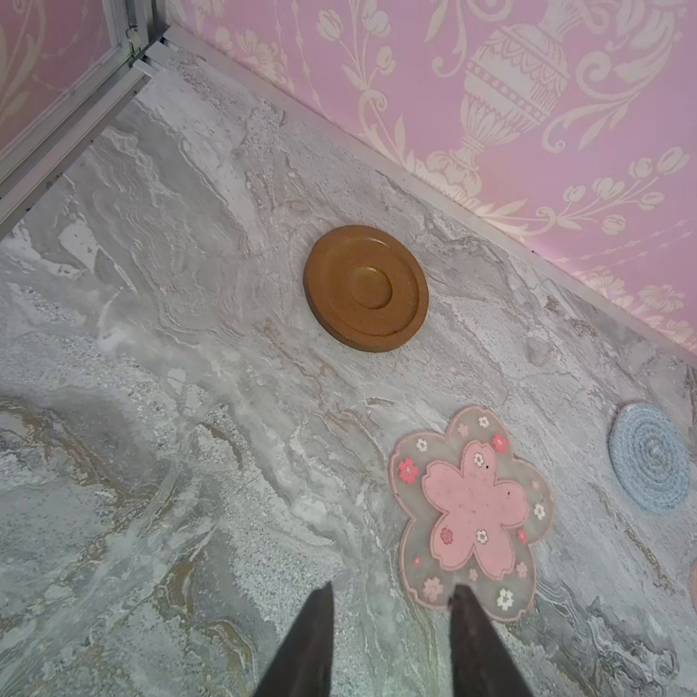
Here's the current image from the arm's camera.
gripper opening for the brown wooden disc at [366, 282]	10.9 centimetres.
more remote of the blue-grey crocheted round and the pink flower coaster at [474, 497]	The blue-grey crocheted round.
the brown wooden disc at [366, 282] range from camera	36.4 centimetres.
